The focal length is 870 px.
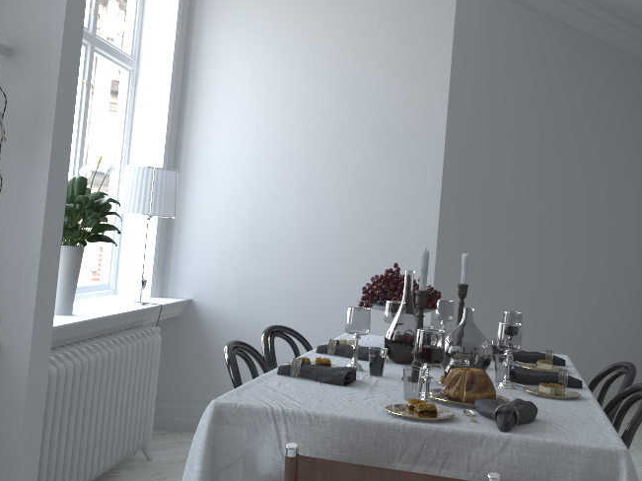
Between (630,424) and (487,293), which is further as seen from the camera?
(487,293)

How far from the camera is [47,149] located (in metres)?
3.06

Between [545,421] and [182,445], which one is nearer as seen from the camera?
[545,421]

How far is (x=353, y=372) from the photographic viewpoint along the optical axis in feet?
9.08

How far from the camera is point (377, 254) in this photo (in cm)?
577

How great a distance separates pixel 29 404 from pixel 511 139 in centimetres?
428

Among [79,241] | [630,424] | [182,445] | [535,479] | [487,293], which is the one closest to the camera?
[535,479]

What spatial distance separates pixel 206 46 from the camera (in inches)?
221

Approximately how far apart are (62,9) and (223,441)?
1.67m

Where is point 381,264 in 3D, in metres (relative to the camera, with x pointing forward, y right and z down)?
(5.77, 0.40, 0.16)

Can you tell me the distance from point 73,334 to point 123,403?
61cm

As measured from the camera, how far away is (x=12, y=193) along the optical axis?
3.10 meters

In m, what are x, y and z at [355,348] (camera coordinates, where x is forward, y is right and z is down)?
(3.04, 0.12, 0.37)

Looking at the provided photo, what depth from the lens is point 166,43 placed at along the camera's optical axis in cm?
544

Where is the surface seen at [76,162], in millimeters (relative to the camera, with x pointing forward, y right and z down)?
(4741, -1313, -423)

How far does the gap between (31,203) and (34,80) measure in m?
0.43

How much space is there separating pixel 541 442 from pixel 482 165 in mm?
4190

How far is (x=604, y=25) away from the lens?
7.12 metres

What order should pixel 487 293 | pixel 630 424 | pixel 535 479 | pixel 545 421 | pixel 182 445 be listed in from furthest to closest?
pixel 487 293 → pixel 182 445 → pixel 630 424 → pixel 545 421 → pixel 535 479

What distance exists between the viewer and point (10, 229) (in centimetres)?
309

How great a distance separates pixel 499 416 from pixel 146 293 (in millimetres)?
3558

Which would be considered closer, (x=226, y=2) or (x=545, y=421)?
(x=545, y=421)

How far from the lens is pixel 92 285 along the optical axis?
5.15m
